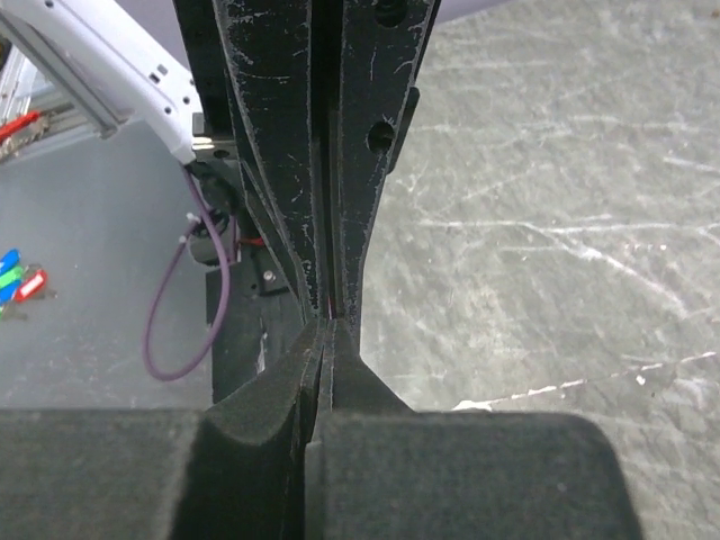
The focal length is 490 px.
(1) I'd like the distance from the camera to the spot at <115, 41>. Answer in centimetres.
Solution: 38.2 cm
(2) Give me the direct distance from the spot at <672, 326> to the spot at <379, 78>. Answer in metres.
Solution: 0.397 m
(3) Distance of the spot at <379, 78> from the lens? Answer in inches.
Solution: 4.8 in
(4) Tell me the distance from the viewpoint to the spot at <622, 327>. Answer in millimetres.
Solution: 421 mm
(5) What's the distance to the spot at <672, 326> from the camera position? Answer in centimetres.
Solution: 41.1 cm
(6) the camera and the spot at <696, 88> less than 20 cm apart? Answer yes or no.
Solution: no
